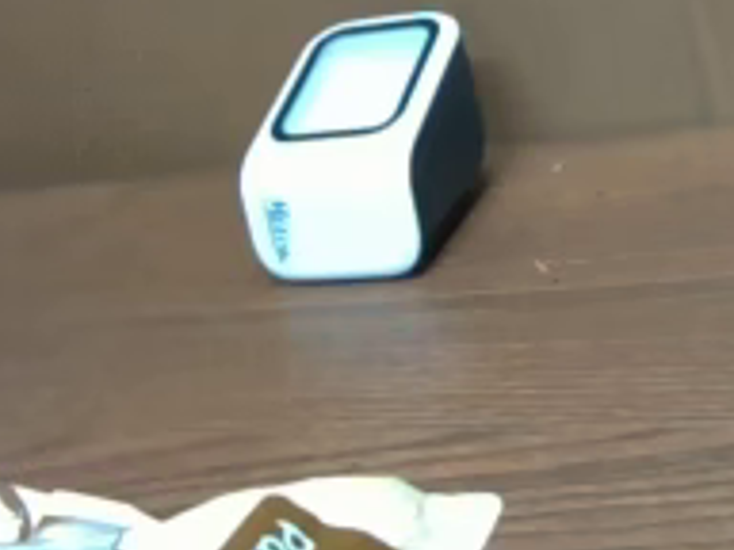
the spot at pixel (716,311) camera depth: 47.4 centimetres
lens-to-spot at pixel (296,116) distance: 61.3 centimetres
d(the spot at pixel (296,116), the spot at pixel (280,548)): 28.3 centimetres
the spot at pixel (135,219) z distance from camera: 76.3 centimetres
line length the spot at pixel (135,219) to the spot at pixel (93,135): 11.1 centimetres
range to the spot at pixel (280,548): 37.7 centimetres
depth reading for the spot at pixel (93,135): 84.8 centimetres
the spot at pixel (223,78)/the spot at pixel (55,475) farther from lens: the spot at pixel (223,78)
